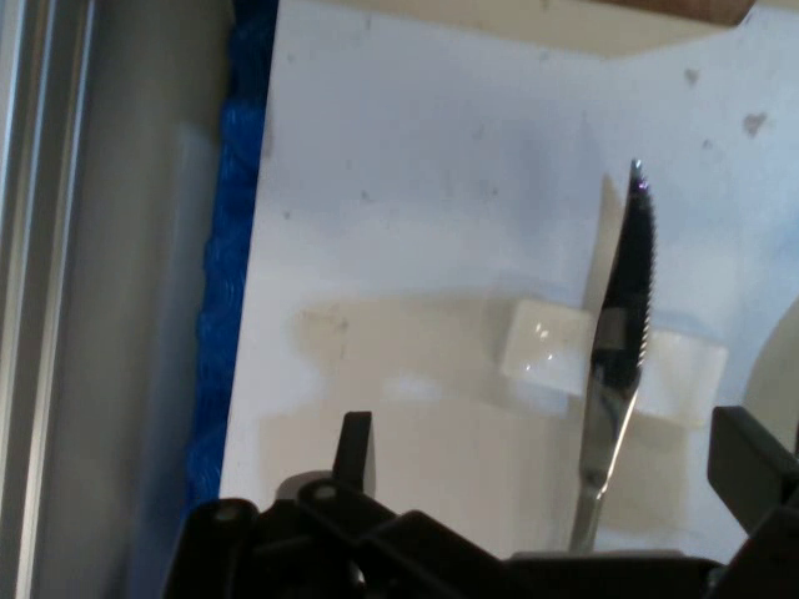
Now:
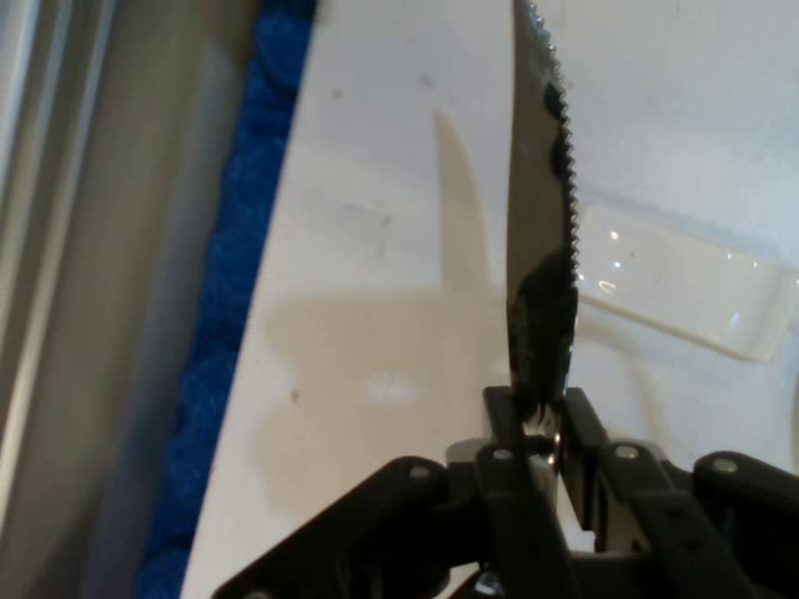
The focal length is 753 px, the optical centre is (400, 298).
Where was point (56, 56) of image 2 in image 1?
[30, 195]
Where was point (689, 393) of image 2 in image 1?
[636, 461]
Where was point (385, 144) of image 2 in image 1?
[335, 255]
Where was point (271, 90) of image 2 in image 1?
[242, 171]
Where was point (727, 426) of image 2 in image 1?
[673, 488]
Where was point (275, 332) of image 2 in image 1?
[254, 436]
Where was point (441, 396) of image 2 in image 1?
[412, 482]
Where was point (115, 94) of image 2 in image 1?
[90, 212]
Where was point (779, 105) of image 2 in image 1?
[685, 192]
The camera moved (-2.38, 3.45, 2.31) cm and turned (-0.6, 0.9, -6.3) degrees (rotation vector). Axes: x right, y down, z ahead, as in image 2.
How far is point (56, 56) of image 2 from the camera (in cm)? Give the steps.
Match in image 1: (30, 195)
Lens distortion: small
Without the rotation = (30, 195) rotated by (0.6, -0.9, 6.3) degrees = (29, 145)
Parallax in y = 145 − 56 = 89 px
Pixels from centre = 145 − 298 = -153 px
Depth = (focal length × move down − pixels from centre × move ahead) ÷ parallax = (753 × 3.45 − (-153) × 2.31) ÷ 89 = (2597.85 − (-353.43)) ÷ 89 = 2951.28 ÷ 89 = 33.2 cm
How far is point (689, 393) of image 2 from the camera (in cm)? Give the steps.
Match in image 1: (636, 461)
Lens distortion: small
Without the rotation = (636, 461) rotated by (0.6, -0.9, 6.3) degrees = (604, 476)
Parallax in x = 604 − 689 = -85 px
Pixels from centre = 604 − 400 = 204 px
Depth = (focal length × move right − pixels from centre × move ahead) ÷ parallax = (753 × (-2.38) − 204 × 2.31) ÷ (-85) = (-1792.14 − 471.24) ÷ (-85) = -2263.38 ÷ (-85) = 26.6 cm
